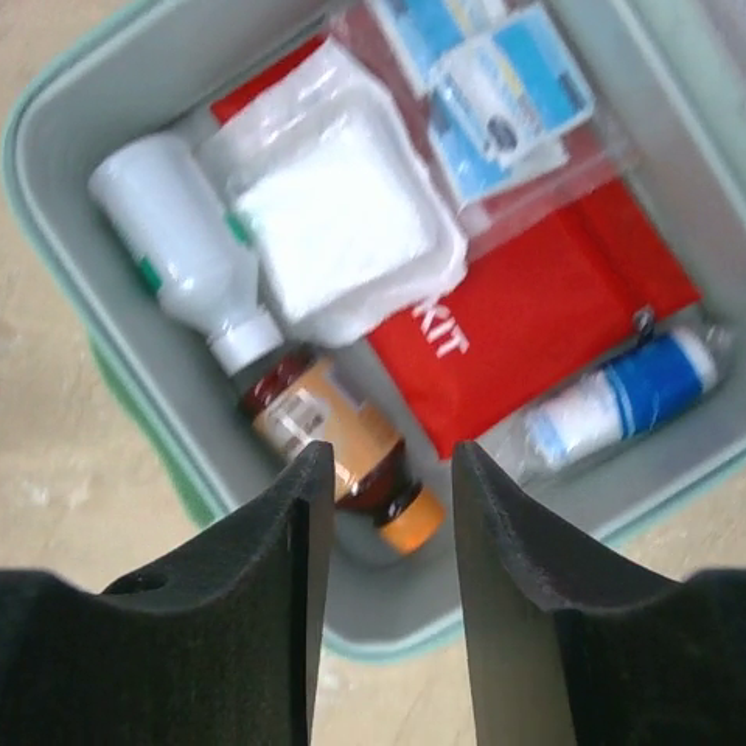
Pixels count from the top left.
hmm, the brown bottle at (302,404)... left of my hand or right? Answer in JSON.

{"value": "left"}

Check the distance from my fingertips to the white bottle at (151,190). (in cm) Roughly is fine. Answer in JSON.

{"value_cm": 18}

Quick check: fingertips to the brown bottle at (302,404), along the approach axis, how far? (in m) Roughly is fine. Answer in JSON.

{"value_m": 0.09}

